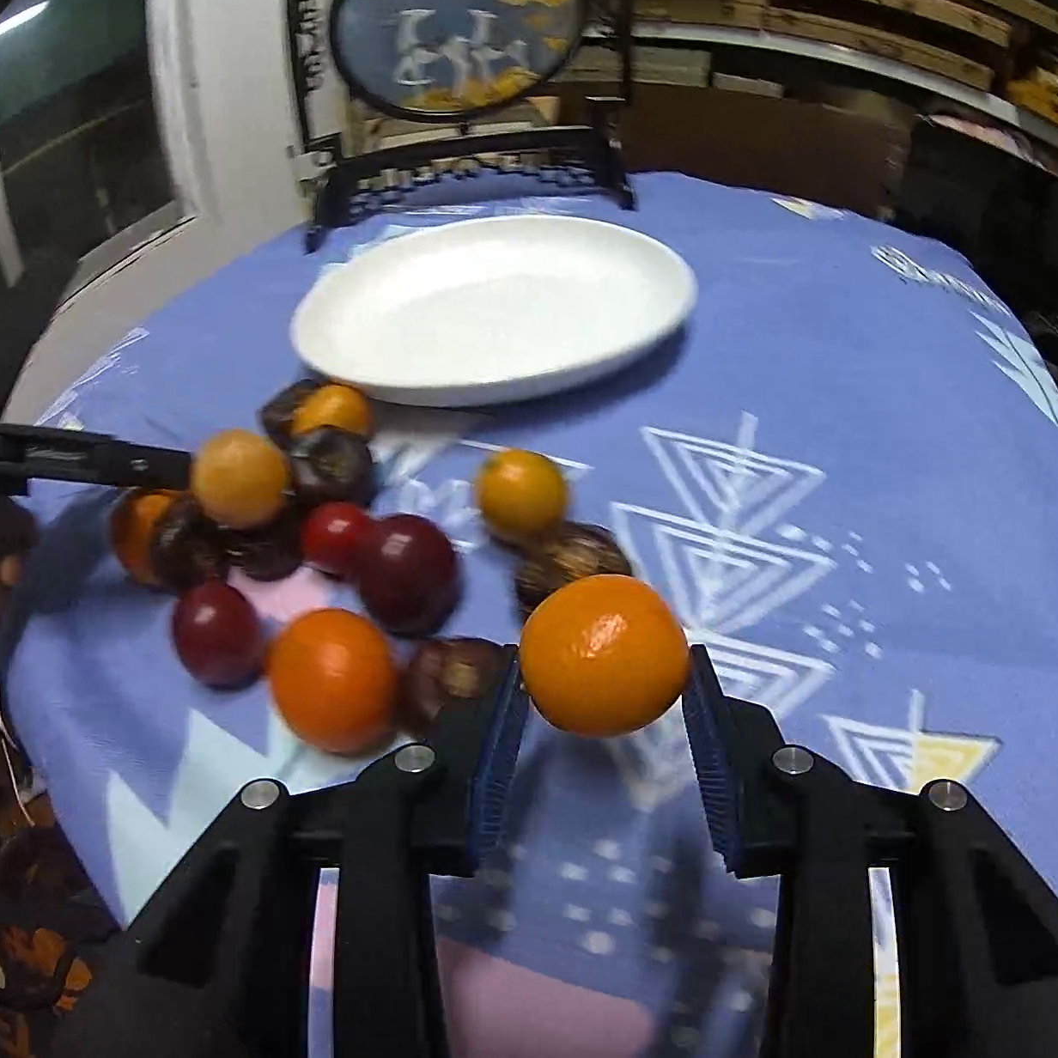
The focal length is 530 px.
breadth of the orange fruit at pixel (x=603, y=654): 3.2cm.
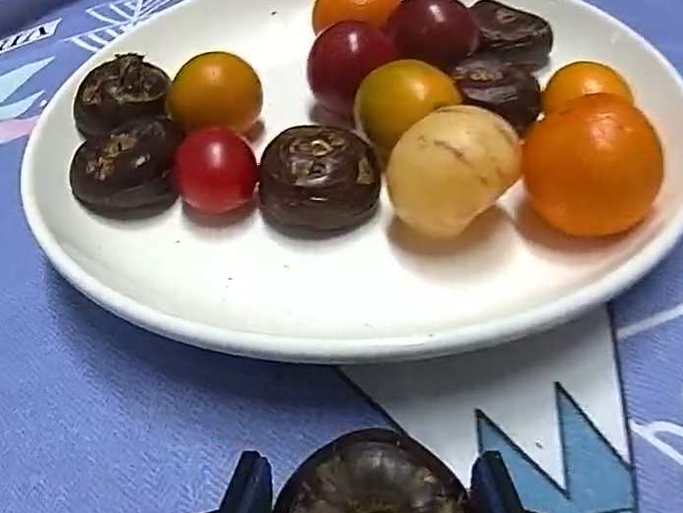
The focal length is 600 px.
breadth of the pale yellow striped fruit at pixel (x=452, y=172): 4.1cm.
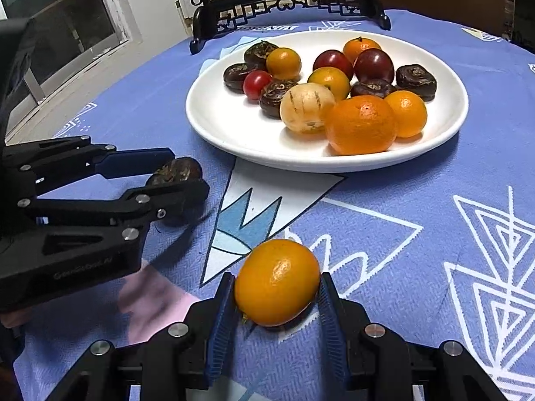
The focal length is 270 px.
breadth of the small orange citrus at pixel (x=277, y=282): 3.3cm.
